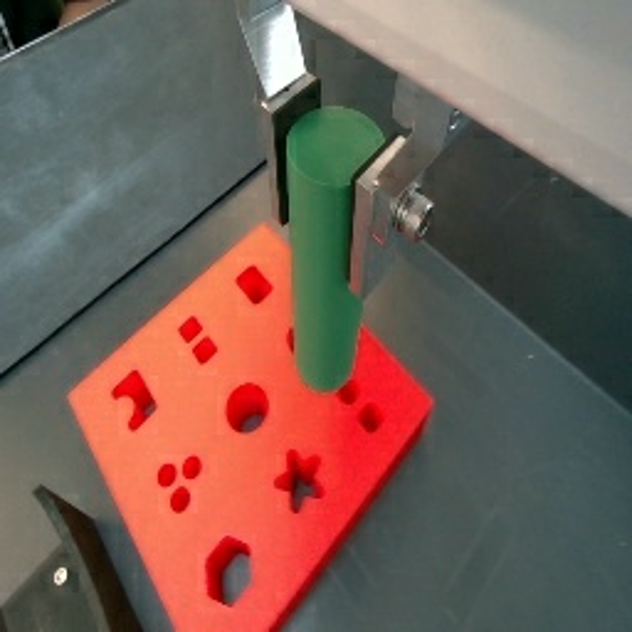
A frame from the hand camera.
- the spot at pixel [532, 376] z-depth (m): 0.380
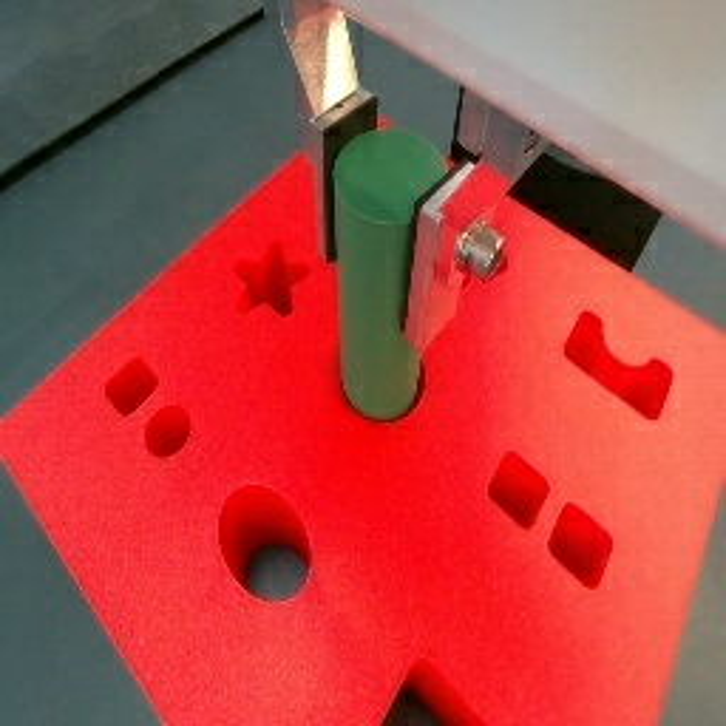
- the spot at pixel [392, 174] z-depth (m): 0.122
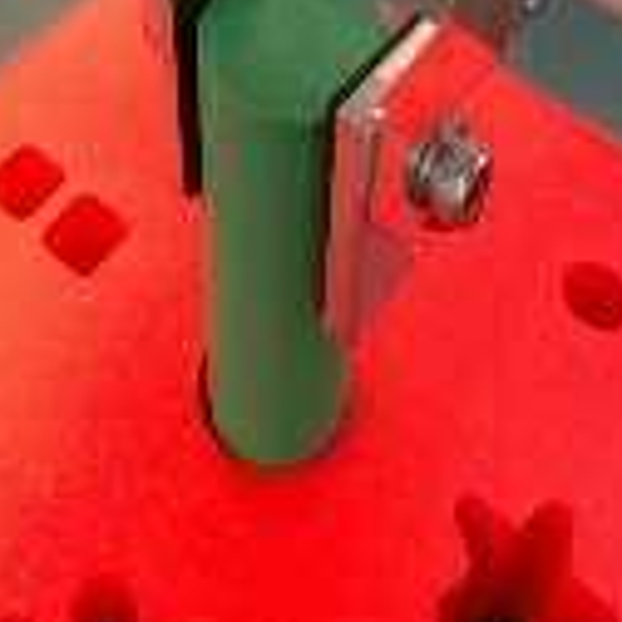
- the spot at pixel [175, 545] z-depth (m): 0.161
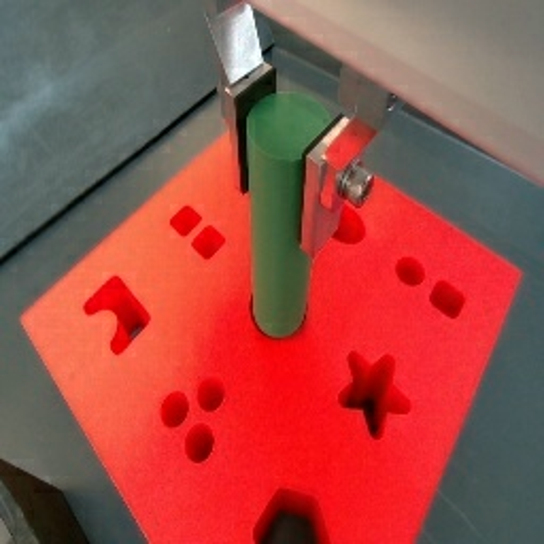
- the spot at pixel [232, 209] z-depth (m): 0.242
